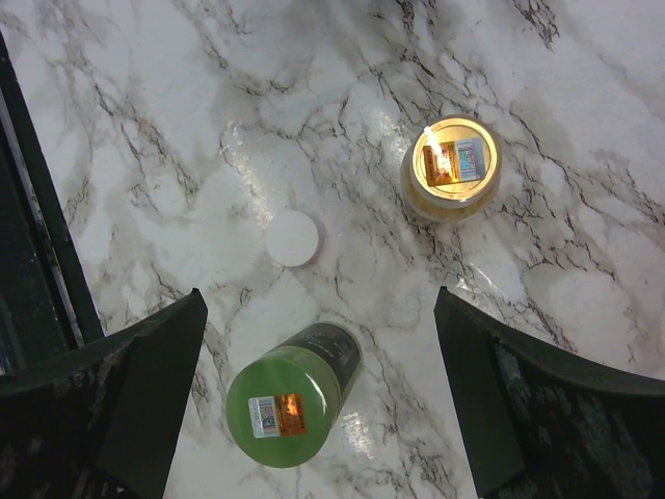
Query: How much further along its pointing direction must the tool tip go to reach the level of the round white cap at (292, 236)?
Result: Still 10.7 cm.
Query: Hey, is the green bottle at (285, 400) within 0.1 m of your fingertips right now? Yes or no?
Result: yes
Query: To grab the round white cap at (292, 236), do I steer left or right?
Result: I'd say left.
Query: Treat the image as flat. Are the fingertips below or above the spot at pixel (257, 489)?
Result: In the image, the fingertips are above the spot at pixel (257, 489).
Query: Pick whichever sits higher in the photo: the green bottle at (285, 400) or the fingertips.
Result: The fingertips are higher in the photo.
